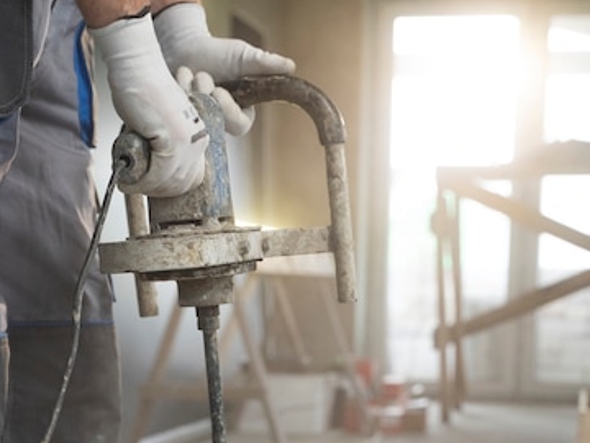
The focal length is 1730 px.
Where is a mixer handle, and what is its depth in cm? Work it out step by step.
Position in the image: (331, 153)
Endpoints: (281, 74), (356, 297)
Size in pixels = √((356 - 281)² + (297 - 74)²) = 235 px
Physical size ≈ 24.9 cm
Depth = focal length · physical size / size in pixels = 1730 · 24.9 / 235 = 183.3 cm
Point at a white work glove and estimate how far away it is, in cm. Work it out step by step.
Position in the image: (153, 105)
Endpoints: (118, 20), (187, 191)
Size in pixels = √((187 - 118)² + (191 - 20)²) = 184 px
Physical size ≈ 18.2 cm
Depth = focal length · physical size / size in pixels = 1730 · 18.2 / 184 = 171.1 cm
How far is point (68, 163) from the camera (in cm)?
203.3
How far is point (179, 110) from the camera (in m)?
1.73
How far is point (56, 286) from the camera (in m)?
2.03
